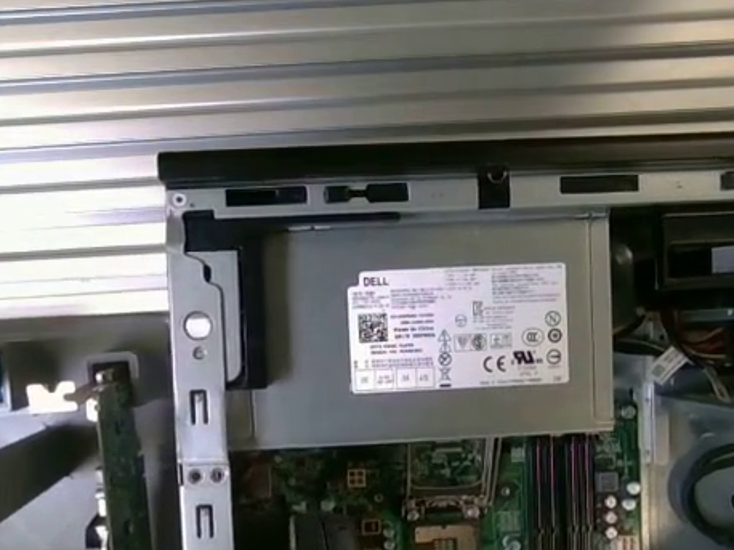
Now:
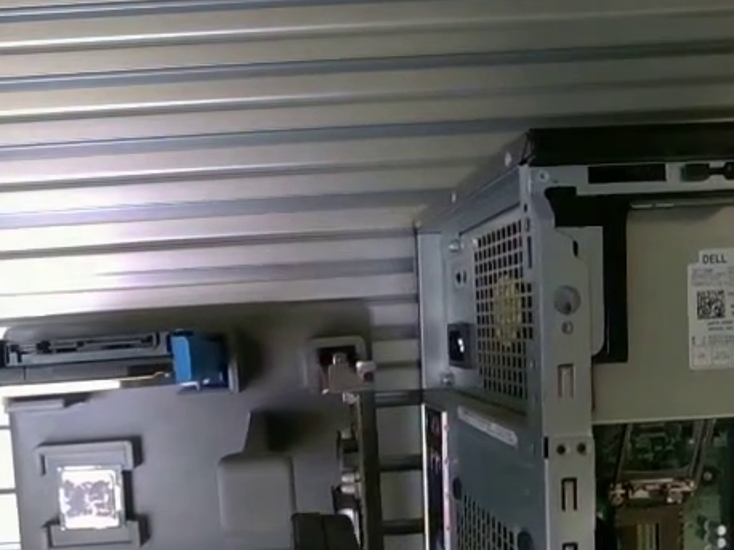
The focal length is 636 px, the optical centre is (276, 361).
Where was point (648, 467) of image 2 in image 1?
[443, 483]
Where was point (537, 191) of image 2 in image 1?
[174, 215]
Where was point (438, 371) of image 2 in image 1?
hidden
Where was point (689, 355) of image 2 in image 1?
[352, 379]
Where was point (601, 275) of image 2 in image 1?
[236, 299]
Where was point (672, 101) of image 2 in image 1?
[470, 113]
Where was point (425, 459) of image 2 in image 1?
hidden
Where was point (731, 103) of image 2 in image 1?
[530, 115]
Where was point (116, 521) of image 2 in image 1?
out of view
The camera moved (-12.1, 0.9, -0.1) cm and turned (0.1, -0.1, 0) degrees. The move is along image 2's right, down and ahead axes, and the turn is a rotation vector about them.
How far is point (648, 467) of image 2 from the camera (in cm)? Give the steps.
In image 1: (443, 483)
Lens distortion: small
Without the rotation = (443, 483) rotated by (-0.1, 0.1, 0) degrees = (444, 484)
Disparity in x = 444 - 648 = -204 px
Pixels from centre = 444 - 276 = 168 px
Depth = (focal length · move right - pixels from centre · move ahead) / disparity = (636 · (-12.1) - 168 · (-0.1)) / (-204) = (-7695.6 - (-16.8)) / (-204) = -7678.8 / (-204) = 37.6 cm
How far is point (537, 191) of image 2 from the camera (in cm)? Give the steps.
In image 1: (174, 215)
Lens distortion: small
Without the rotation = (174, 215) rotated by (-0.1, 0.1, 0) degrees = (175, 216)
Disparity in x = 175 - 537 = -362 px
Pixels from centre = 175 - 276 = -101 px
Depth = (focal length · move right - pixels from centre · move ahead) / disparity = (636 · (-12.1) - (-101) · (-0.1)) / (-362) = (-7695.6 - 10.1) / (-362) = -7705.7 / (-362) = 21.3 cm
